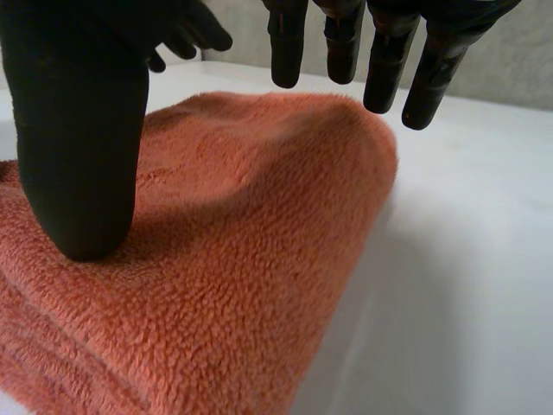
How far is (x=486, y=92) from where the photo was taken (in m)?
0.52

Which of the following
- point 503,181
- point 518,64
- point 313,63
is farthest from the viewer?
point 313,63

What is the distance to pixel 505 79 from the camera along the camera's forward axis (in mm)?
502

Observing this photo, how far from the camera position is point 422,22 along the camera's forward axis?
539mm

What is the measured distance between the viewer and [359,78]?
2.102 feet

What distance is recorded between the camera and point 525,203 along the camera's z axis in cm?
26.4

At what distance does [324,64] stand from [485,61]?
284 millimetres

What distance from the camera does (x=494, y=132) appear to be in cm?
40.2

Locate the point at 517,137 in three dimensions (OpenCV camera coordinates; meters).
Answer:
(0.278, -0.076, 0.385)

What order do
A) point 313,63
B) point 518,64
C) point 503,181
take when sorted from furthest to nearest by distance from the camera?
point 313,63
point 518,64
point 503,181

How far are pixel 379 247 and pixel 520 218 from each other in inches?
4.57

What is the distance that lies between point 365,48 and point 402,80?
0.09 m

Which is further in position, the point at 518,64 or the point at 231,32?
the point at 231,32

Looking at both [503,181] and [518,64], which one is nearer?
[503,181]

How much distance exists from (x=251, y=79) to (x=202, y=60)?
0.967 feet

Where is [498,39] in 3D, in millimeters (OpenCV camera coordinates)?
(327, -240, 489)

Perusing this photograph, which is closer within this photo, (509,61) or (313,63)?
(509,61)

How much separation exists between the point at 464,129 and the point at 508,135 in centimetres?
4.7

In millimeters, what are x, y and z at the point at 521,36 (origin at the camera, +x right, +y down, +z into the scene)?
(347, -235, 472)

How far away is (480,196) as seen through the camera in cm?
27.2

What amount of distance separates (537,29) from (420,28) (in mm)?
156

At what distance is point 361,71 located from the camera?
2.084 ft

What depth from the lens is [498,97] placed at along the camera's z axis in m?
0.52
